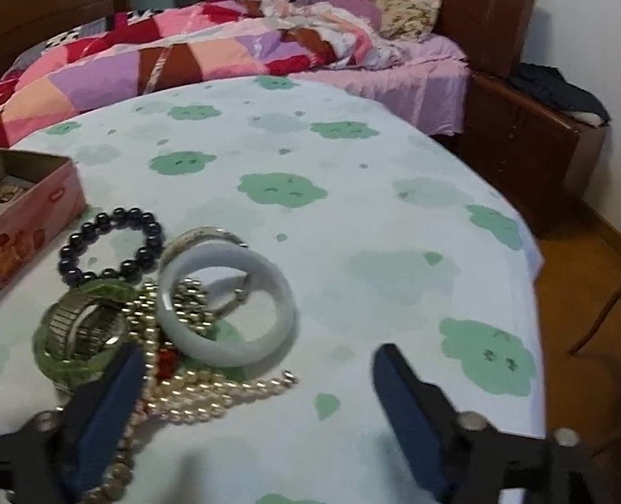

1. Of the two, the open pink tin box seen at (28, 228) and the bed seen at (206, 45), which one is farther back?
Between the open pink tin box seen at (28, 228) and the bed seen at (206, 45), the greater distance from the camera belongs to the bed.
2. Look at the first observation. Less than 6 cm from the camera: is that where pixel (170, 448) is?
no
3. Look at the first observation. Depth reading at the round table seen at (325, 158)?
Judging by eye, the round table seen at (325, 158) is 31.8 cm from the camera.
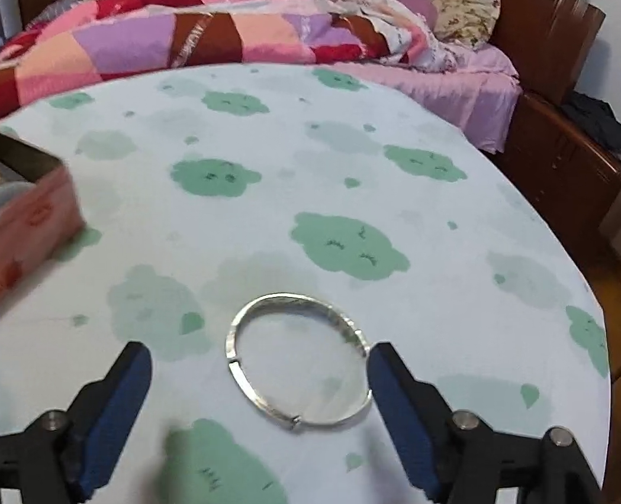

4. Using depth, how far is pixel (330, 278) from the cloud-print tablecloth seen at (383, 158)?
Pixel (330, 278) and the cloud-print tablecloth seen at (383, 158) sit about 13.2 cm from each other.
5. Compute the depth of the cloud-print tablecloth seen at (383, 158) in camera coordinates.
The distance from the camera to the cloud-print tablecloth seen at (383, 158) is 27.9 cm.
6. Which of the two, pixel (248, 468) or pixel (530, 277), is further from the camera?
Between pixel (530, 277) and pixel (248, 468), the one that lies farther from the camera is pixel (530, 277).
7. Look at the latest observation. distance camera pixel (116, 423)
From the lens, pixel (116, 423) is about 7.8 cm away.
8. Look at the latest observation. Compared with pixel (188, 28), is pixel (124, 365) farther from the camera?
no
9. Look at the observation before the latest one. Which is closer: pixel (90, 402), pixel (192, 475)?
In the comparison between pixel (90, 402) and pixel (192, 475), the closer to the camera is pixel (90, 402).
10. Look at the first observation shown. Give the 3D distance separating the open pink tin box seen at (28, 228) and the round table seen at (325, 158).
Going straight from the open pink tin box seen at (28, 228) to the round table seen at (325, 158) covers 25.4 cm.
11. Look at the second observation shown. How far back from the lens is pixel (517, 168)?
The camera sees pixel (517, 168) at a depth of 120.7 cm.
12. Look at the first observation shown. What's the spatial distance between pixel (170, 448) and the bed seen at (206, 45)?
Between pixel (170, 448) and the bed seen at (206, 45), the distance is 107.6 cm.
